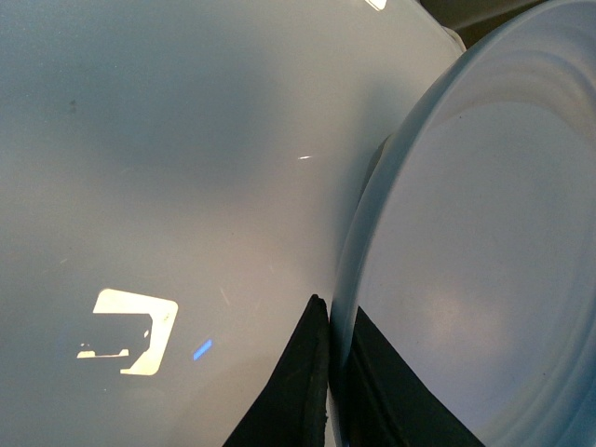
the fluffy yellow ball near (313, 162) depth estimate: not in the image
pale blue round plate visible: yes
